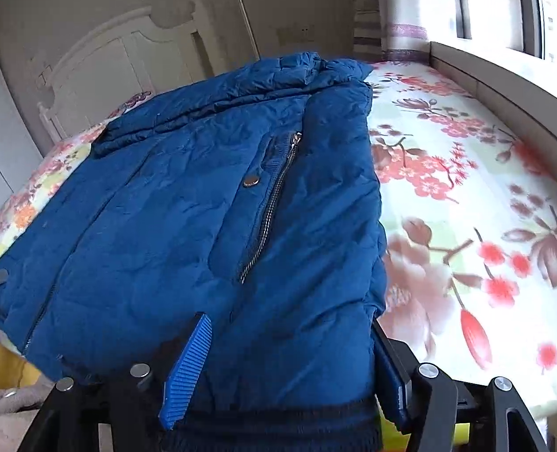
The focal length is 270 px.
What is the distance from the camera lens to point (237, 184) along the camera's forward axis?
201 millimetres

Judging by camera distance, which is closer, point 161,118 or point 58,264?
point 58,264

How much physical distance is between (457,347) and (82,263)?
0.824 ft

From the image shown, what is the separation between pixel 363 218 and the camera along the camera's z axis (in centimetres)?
13.7

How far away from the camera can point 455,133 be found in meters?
0.225

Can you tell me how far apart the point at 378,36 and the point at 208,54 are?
0.800 m

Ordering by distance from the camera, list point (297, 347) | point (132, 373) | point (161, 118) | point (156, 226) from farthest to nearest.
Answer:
point (161, 118) → point (156, 226) → point (297, 347) → point (132, 373)

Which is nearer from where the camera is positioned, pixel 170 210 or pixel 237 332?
pixel 237 332

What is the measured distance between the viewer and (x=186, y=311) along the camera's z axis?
123 millimetres

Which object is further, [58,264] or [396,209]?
[58,264]

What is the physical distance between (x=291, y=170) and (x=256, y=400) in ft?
0.500

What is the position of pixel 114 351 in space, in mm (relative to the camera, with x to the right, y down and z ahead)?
(-84, 62, 110)

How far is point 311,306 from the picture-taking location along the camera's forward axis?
102 millimetres

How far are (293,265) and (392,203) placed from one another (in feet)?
0.292

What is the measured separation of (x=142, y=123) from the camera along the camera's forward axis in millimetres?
411

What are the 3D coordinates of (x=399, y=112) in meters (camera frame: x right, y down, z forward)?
(0.142, -0.139, 0.282)

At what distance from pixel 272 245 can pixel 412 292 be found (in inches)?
2.95

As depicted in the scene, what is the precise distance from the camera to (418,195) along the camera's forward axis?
0.169 m

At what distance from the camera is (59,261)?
0.650 feet

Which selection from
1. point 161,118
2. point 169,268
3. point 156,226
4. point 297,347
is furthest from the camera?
point 161,118

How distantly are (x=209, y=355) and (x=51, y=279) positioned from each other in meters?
0.195

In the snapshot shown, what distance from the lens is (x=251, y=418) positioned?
77 millimetres

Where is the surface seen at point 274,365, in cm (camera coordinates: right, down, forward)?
(-0.2, 4.9, 8.8)
